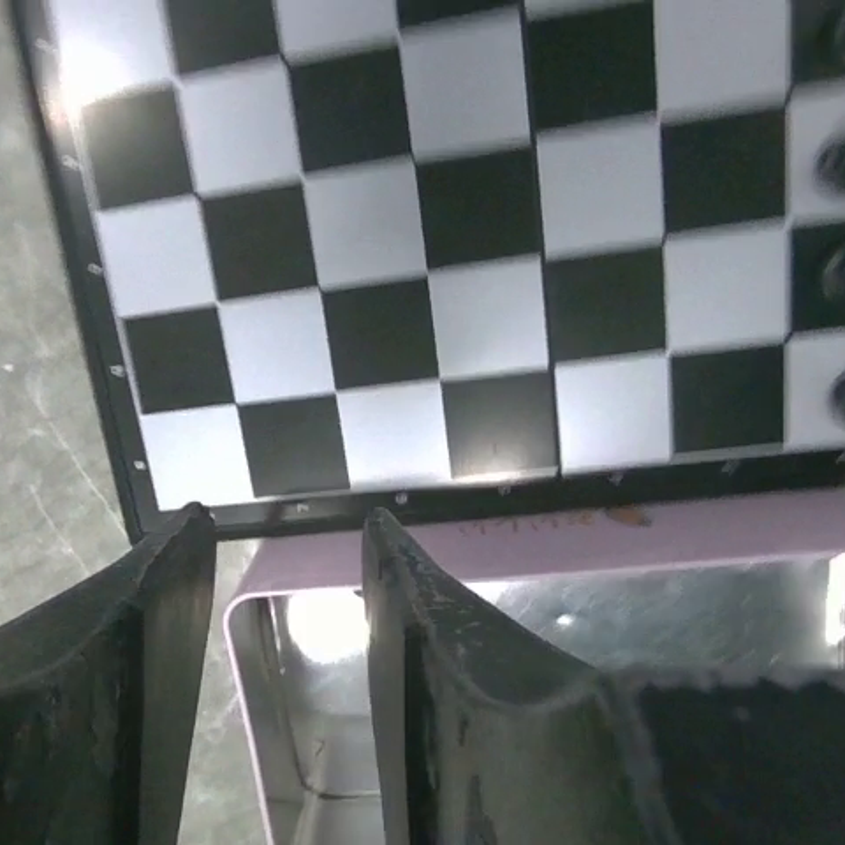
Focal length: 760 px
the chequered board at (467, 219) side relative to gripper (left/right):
right
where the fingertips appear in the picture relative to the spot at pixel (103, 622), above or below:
above
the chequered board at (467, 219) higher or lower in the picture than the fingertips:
higher
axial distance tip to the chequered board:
9.9 centimetres
